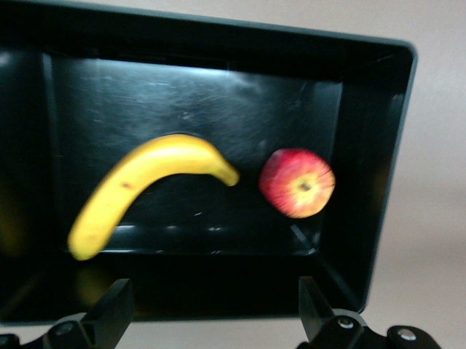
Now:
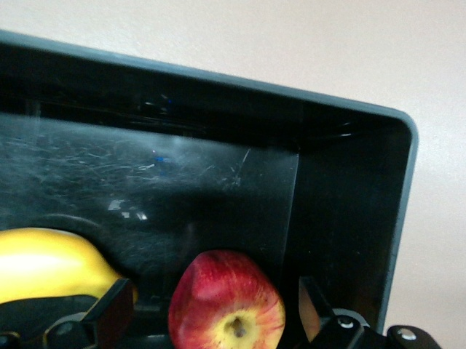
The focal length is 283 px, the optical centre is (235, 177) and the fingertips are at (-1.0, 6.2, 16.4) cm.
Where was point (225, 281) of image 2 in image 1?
[298, 157]
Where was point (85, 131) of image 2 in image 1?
[201, 73]
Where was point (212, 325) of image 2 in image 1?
[291, 181]
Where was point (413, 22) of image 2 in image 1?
out of view
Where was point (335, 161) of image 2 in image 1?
[367, 82]
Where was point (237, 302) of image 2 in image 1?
[305, 169]
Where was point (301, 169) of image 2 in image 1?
[343, 92]
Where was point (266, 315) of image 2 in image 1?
[322, 177]
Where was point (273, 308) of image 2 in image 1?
[327, 174]
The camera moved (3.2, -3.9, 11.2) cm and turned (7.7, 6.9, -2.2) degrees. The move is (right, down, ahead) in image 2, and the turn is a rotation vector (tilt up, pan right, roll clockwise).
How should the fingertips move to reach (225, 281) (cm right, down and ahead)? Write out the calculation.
Match in image 1: (298, 157)
Lens distortion: small
With the camera's turn undone = (298, 157) rotated by (-7.7, -6.9, 2.2) degrees = (263, 197)
Disparity in y = 197 - 281 = -84 px
Pixels from centre = 197 - 177 = 20 px
Depth = (focal length * move down - pixels from centre * move ahead) / disparity = (283 * (-3.9) - 20 * 11.2) / (-84) = (-1103.7 - 224) / (-84) = -1327.7 / (-84) = 15.8 cm
Right of the camera = (x - centre x) * depth / focal length = (225 - 235) * 15.8 / 283 = -0.6 cm
Down from the camera = (y - centre y) * depth / focal length = (281 - 177) * 15.8 / 283 = 5.8 cm
From the fingertips = (right, down, depth) - fingertips = (-0.6, 5.8, 15.8) - (-1.0, 6.2, 16.4) = (0.4, -0.4, -0.6) cm
If I closed now, would that point be between the fingertips? yes
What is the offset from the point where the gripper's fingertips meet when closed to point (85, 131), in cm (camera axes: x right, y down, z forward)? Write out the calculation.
Match in image 1: (201, 73)
Lens distortion: small
With the camera's turn undone = (201, 73) rotated by (-7.7, -6.9, 2.2) degrees = (171, 111)
Disparity in x = 171 - 85 = 86 px
Pixels from centre = 171 - 235 = -64 px
Depth = (focal length * move right - pixels from centre * move ahead) / disparity = (283 * 3.2 - (-64) * 11.2) / 86 = (905.6 - (-716.8)) / 86 = 1622.4 / 86 = 18.9 cm
Right of the camera = (x - centre x) * depth / focal length = (85 - 235) * 18.9 / 283 = -10.0 cm
Down from the camera = (y - centre y) * depth / focal length = (131 - 177) * 18.9 / 283 = -3.1 cm
From the fingertips = (right, down, depth) - fingertips = (-10.0, -3.1, 18.9) - (-1.0, 6.2, 16.4) = (-9.0, -9.3, 2.5) cm
If I closed now, would that point be between the fingertips? no
